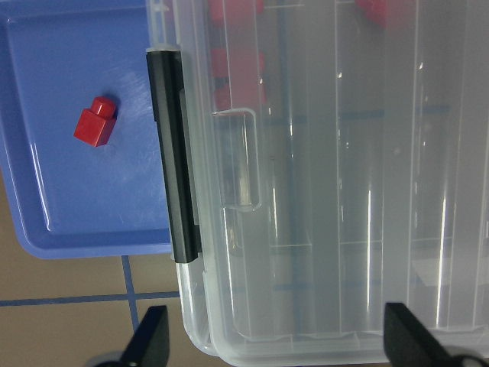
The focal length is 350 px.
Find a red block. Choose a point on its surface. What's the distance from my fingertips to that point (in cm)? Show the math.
Where the fingertips would meet: pixel (274, 312), depth ~ 16.0 cm
Red block: pixel (97, 120), depth ~ 42.4 cm
Ahead = object depth - fingertip depth = 42.4 - 16.0 = 26.4 cm
Right of the fingertips ~ -19.1 cm
Down from the fingertips ~ -13.5 cm
Total distance = sqrt(ahead**2 + right**2 + down**2) = sqrt(26.4**2 + (-19.1)**2 + (-13.5)**2) = 35.3 cm
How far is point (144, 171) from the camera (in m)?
0.468
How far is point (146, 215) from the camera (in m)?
0.482
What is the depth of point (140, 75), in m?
0.441
